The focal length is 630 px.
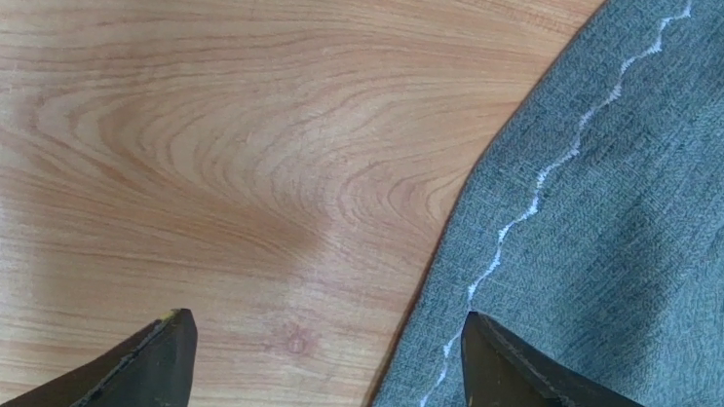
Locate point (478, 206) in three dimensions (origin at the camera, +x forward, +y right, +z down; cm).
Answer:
(21.0, 3.8, 0.1)

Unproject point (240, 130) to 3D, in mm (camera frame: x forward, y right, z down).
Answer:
(178, -34, -20)

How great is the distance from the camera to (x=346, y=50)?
18.6 centimetres

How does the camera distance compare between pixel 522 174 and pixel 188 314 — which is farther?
pixel 522 174

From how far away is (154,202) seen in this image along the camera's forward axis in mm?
172

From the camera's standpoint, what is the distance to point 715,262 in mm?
261

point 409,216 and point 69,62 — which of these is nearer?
point 69,62

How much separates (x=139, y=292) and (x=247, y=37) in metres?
0.077

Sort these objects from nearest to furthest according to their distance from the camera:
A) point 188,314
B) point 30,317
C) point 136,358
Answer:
point 136,358
point 188,314
point 30,317

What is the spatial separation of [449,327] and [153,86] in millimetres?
122

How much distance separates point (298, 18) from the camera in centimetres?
17.9

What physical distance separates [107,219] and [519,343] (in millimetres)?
112

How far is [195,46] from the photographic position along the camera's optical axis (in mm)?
169

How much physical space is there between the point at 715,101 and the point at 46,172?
0.672ft

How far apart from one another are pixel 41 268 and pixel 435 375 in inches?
5.08

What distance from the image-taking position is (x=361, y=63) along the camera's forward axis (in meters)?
0.188

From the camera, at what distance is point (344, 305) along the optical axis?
0.657 ft

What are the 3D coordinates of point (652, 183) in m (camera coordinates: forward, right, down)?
(0.202, 0.090, -0.006)

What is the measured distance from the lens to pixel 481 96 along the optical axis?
0.677ft

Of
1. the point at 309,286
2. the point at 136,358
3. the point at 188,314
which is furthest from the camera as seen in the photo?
the point at 309,286

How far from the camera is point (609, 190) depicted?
205mm

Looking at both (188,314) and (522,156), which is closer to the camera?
(188,314)

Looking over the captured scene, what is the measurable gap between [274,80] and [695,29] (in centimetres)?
15.0
